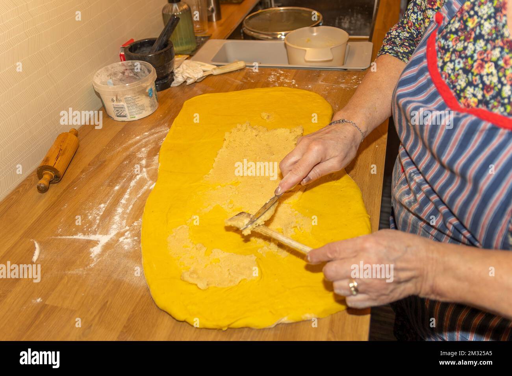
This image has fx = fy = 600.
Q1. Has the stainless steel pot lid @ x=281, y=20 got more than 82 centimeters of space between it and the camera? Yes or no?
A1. yes

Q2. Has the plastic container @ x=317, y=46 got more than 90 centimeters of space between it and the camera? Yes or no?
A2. yes

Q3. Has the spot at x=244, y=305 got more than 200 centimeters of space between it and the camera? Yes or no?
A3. no

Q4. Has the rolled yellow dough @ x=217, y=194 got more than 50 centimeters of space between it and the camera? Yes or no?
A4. yes

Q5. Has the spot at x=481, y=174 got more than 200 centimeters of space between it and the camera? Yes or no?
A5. no

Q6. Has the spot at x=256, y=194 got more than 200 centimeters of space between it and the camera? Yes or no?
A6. no

